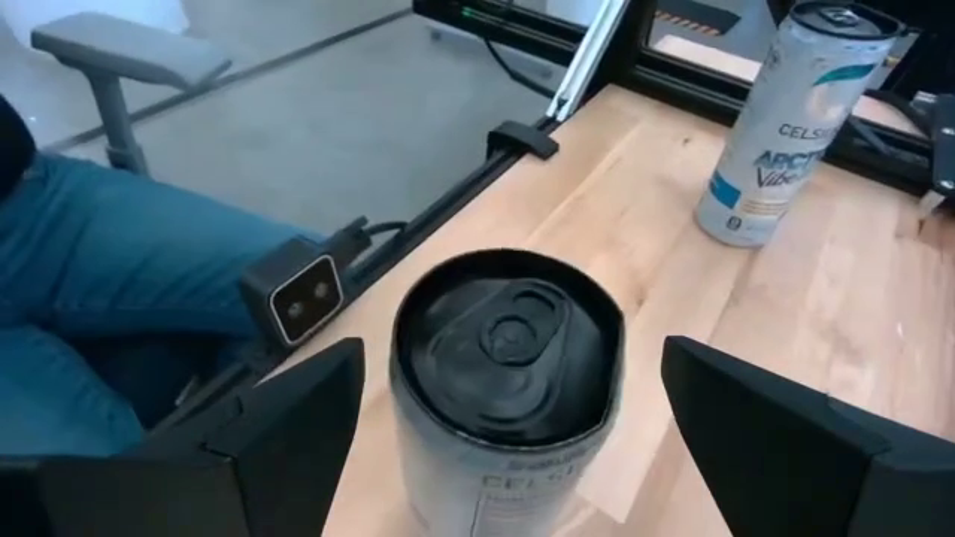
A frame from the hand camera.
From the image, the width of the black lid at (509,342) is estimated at 2.0 in.
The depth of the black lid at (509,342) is 4.3 in.
